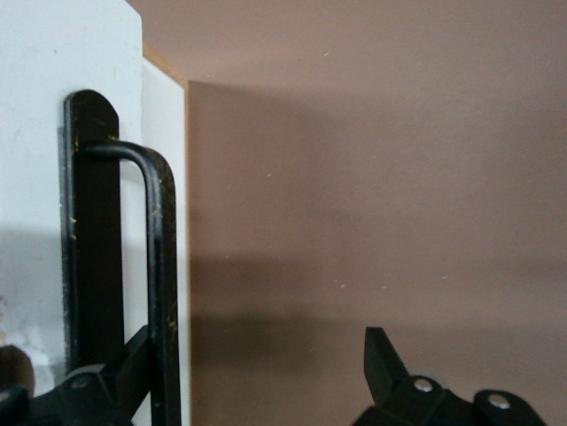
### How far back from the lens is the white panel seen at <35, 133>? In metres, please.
0.126m.

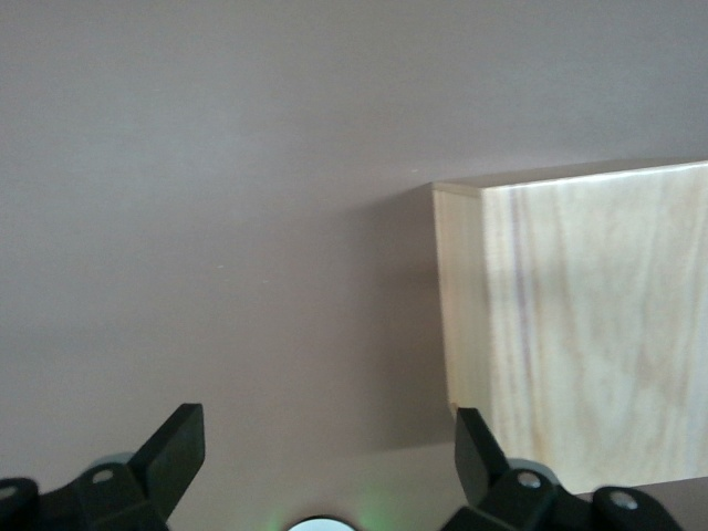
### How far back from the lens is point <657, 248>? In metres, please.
0.408m.

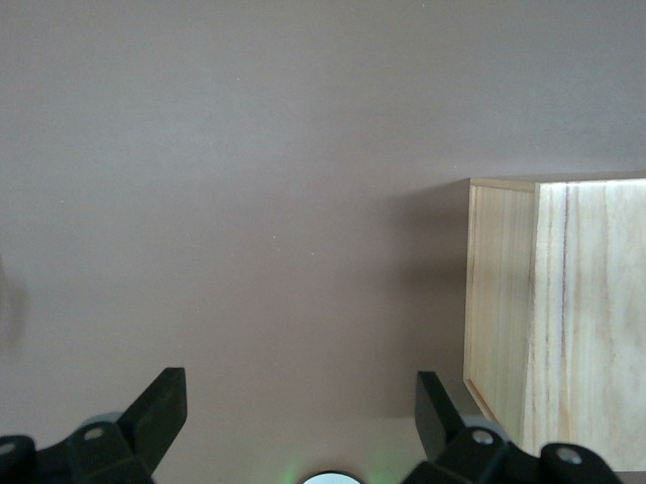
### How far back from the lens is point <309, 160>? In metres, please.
0.603m.

